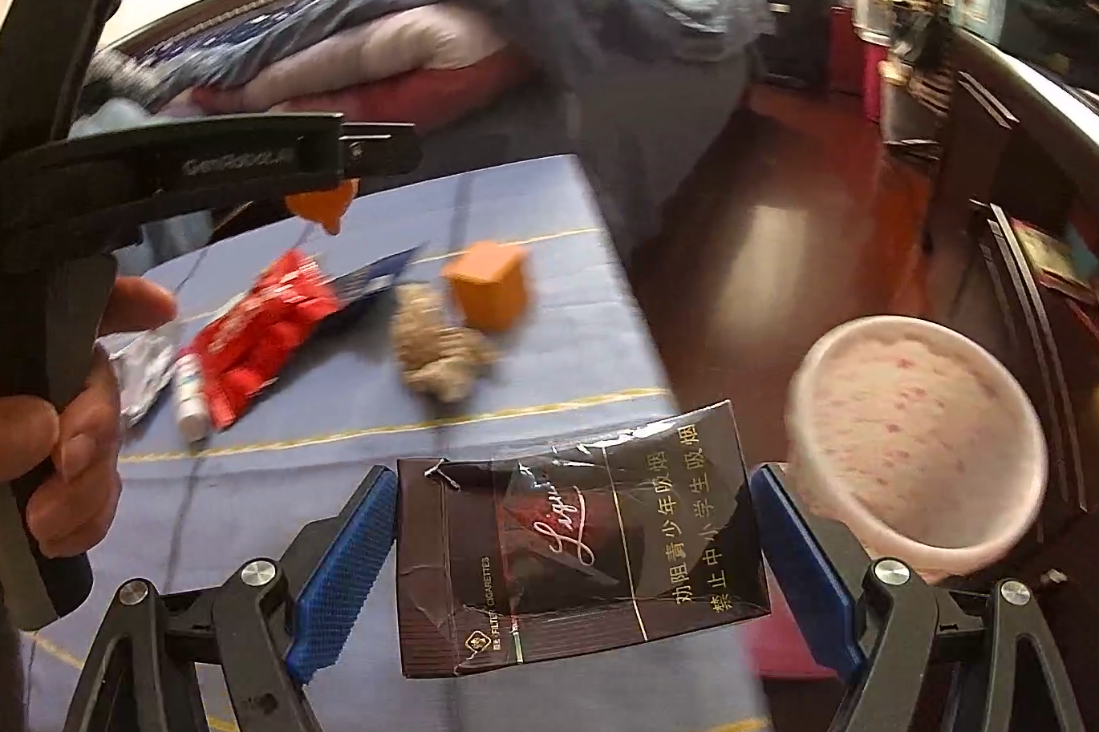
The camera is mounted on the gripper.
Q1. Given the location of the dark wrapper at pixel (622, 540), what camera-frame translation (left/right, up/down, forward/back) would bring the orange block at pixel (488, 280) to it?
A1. right 5.5 cm / down 7.6 cm / back 15.5 cm

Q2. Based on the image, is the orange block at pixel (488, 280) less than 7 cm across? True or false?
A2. true

